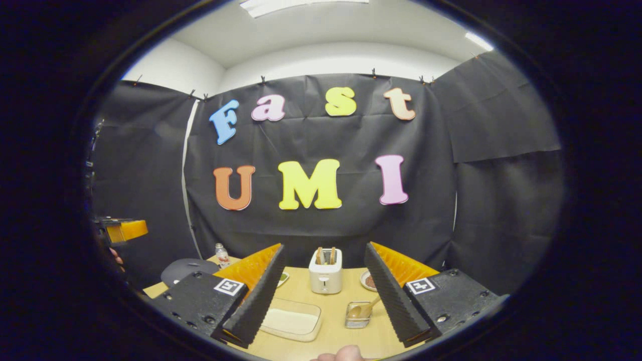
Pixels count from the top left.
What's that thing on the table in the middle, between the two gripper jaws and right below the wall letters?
It's a white toaster with what looks like bread in it.

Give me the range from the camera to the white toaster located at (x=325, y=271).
502 mm

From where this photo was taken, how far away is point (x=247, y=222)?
890 mm

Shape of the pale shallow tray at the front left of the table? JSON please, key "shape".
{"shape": "rectangle with rounded corners"}

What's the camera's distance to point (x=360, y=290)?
515 mm

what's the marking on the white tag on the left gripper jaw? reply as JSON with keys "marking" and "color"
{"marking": "square fiducial-style marker", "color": "black on white"}

